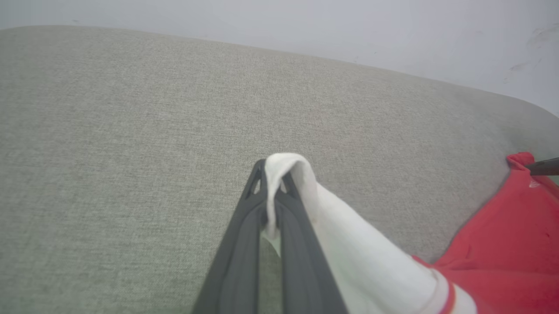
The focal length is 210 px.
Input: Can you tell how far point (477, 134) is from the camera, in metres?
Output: about 0.269 metres
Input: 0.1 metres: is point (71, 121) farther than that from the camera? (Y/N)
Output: Y
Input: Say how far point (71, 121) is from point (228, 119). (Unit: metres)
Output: about 0.127 metres
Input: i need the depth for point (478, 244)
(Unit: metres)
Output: about 0.158 metres
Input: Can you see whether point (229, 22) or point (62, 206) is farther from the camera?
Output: point (229, 22)
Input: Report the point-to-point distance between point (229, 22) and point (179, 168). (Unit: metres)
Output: about 0.404 metres
